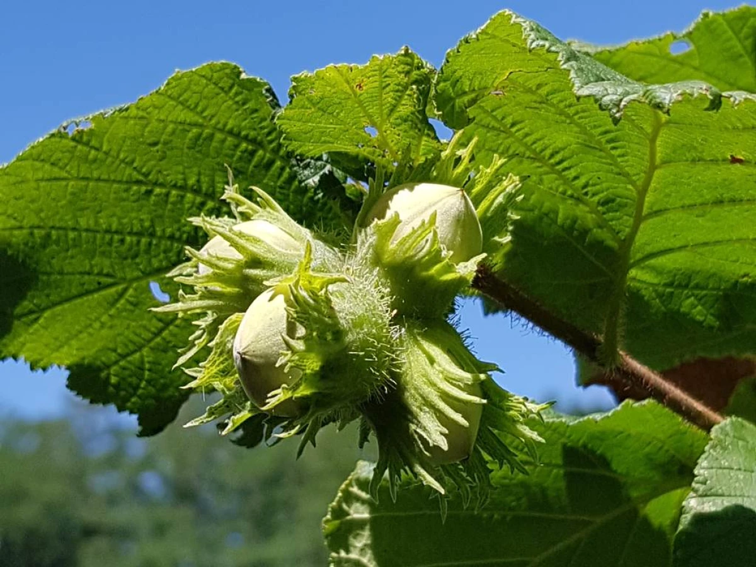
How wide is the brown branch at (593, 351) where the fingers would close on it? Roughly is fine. 4 mm
